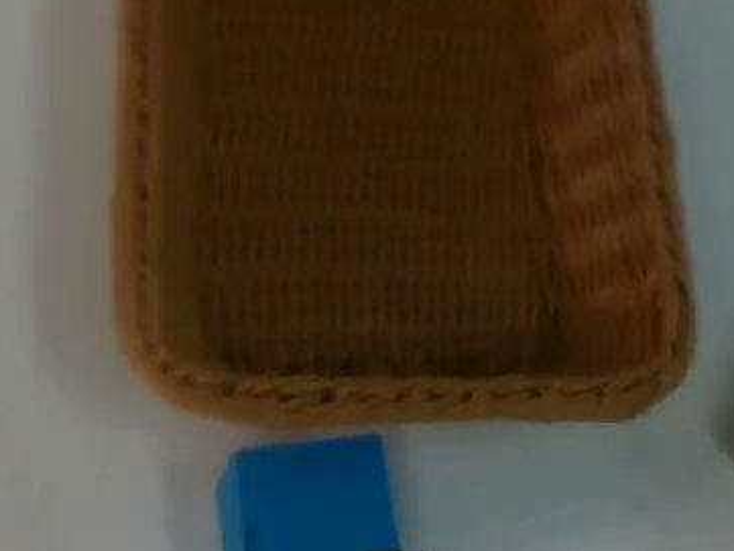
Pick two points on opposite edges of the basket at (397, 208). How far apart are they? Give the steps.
Real size ≈ 19.4 cm
Edge pixels: (120, 104), (661, 104)
Apparent size = 661 - 120 = 541 px
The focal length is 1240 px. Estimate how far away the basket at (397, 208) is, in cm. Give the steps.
Depth = focal length · real size / apparent size = 1240 · 19.4 / 541 = 44.5 cm
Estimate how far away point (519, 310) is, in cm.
47.6
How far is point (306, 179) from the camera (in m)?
0.47
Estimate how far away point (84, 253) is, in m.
0.45
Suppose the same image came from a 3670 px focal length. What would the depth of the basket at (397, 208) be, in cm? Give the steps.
Depth = focal length · real size / apparent size = 3670 · 19.4 / 541 = 131.6 cm
